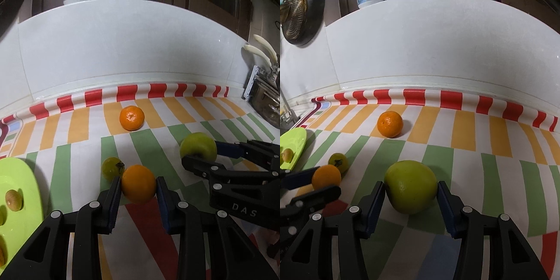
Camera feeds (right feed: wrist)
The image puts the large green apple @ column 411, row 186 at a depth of 9.7 centimetres.
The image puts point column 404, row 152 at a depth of 18.2 centimetres.
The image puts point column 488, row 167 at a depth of 15.6 centimetres.
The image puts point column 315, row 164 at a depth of 16.9 centimetres.
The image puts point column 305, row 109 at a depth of 37.2 centimetres.
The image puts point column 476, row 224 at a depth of 6.0 centimetres.
